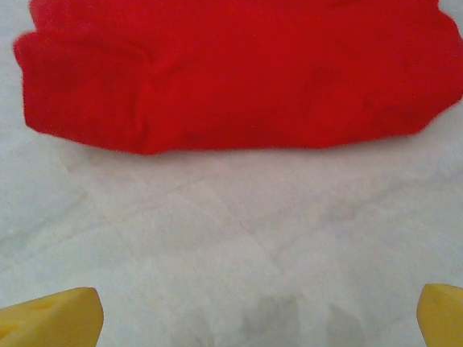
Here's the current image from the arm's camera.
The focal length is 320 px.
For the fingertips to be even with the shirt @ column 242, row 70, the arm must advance 106 millimetres.
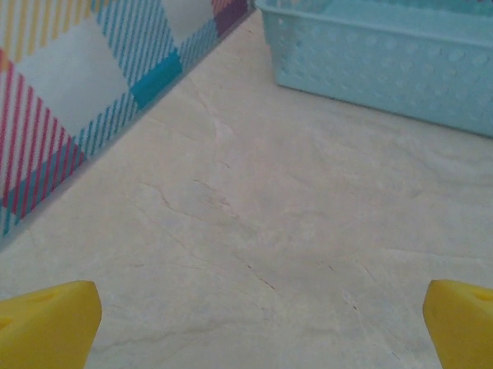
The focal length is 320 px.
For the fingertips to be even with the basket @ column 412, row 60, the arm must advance 185 millimetres.
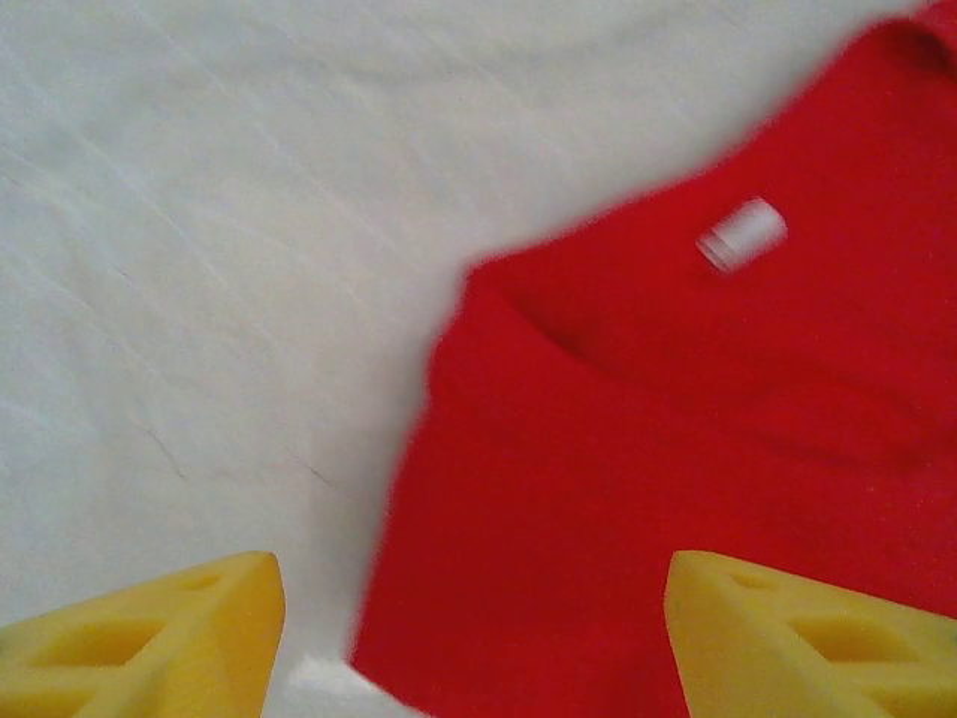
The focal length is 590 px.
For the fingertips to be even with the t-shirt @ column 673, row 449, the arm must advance 73 millimetres.
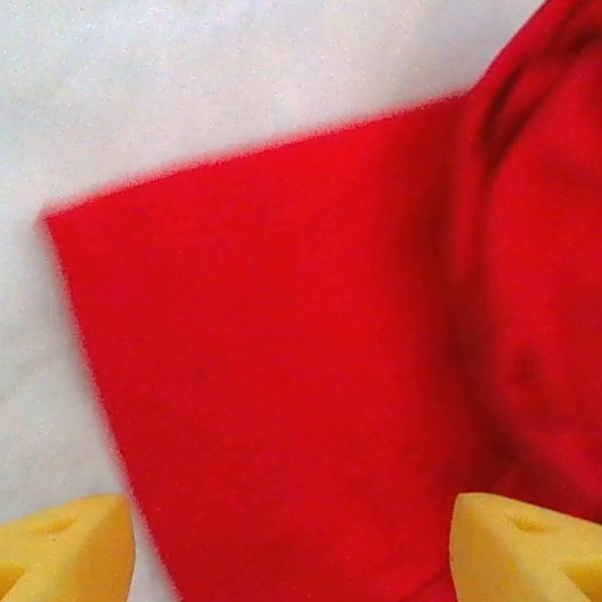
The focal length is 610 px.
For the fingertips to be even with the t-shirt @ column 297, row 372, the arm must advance 67 millimetres.
